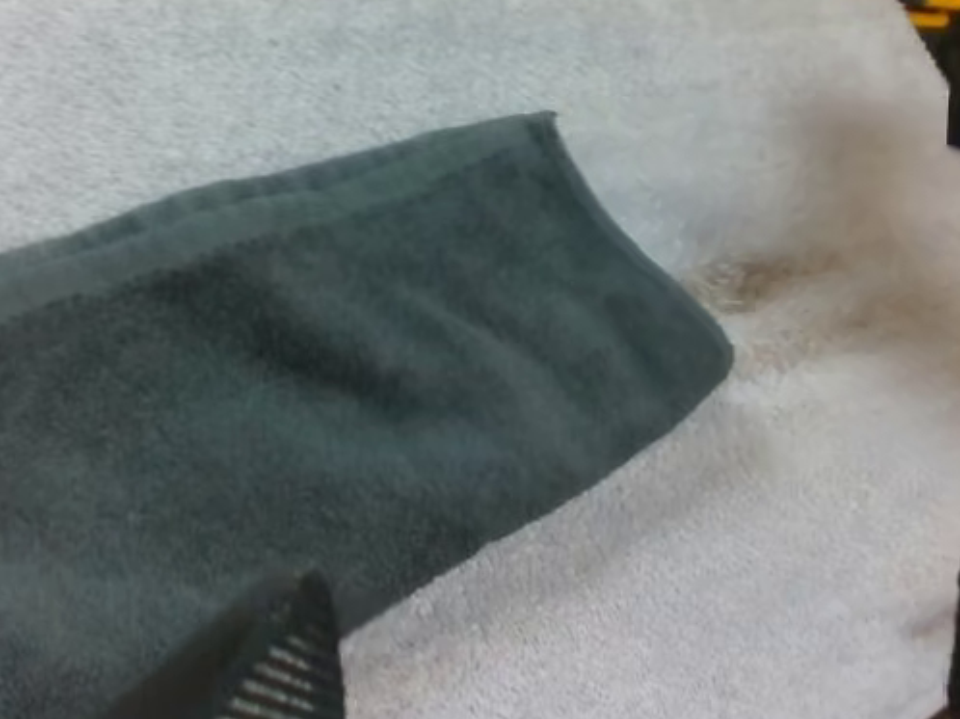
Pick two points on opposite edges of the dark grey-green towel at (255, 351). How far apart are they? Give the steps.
Actual size ≈ 15.1 cm
Edge pixels: (189, 193), (368, 616)
Size in the image = sqrt((368 - 189)^2 + (616 - 193)^2) = 459 px
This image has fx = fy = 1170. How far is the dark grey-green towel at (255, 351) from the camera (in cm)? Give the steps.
Distance = focal length * actual size / size in the image = 1170 * 15.1 / 459 = 38.5 cm
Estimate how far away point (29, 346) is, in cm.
34.1
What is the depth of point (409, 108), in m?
0.465
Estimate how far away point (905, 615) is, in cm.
50.0
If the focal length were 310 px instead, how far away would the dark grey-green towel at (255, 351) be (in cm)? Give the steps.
Distance = focal length * actual size / size in the image = 310 * 15.1 / 459 = 10.2 cm
